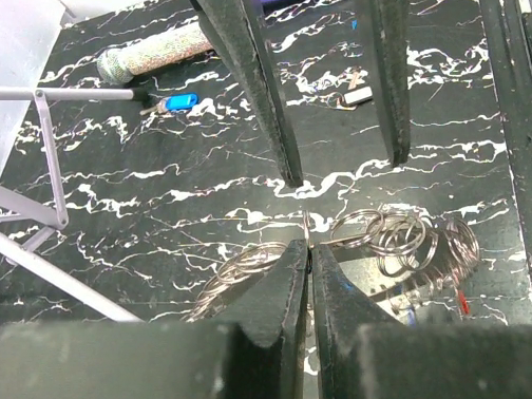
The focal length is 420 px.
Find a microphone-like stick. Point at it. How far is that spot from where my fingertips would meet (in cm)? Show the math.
Where the fingertips would meet: at (310, 251), depth ≈ 14.9 cm
Microphone-like stick: at (119, 64), depth ≈ 57.8 cm
Ahead = object depth − fingertip depth = 57.8 − 14.9 = 42.9 cm
Right of the fingertips ≈ -27.4 cm
Down from the fingertips ≈ -21.0 cm
Total distance = √(ahead² + right² + down²) = √(42.9² + (-27.4)² + (-21.0)²) = 55.1 cm
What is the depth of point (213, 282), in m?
0.425
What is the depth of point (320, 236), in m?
0.407
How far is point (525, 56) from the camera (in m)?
0.422
